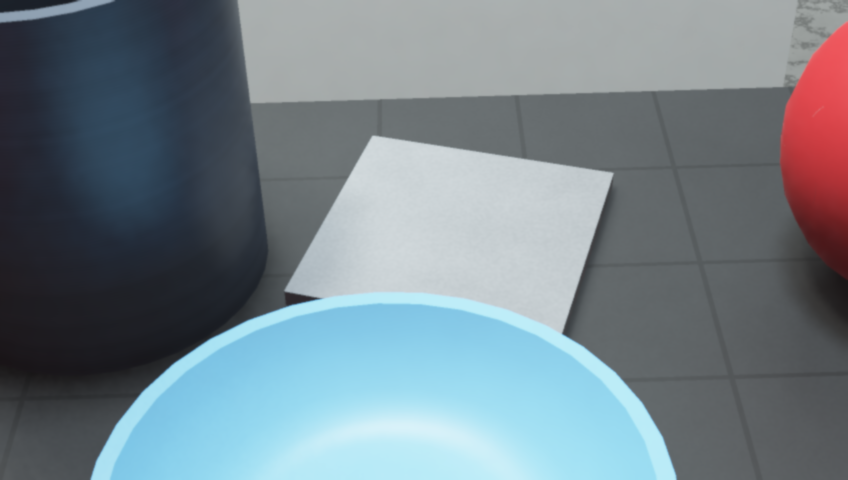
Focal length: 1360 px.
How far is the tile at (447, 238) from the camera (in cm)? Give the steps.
Actual span ≈ 5.7 cm
Opposite edges: (325, 219), (588, 260)
Apparent span = √((588 - 325)² + (260 - 219)²) = 266 px
Distance from the camera = focal length × actual span / apparent span = 1360 × 5.7 / 266 = 29.1 cm
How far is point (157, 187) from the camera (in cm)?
24.5
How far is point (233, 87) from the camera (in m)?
0.254
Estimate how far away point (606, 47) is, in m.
0.684
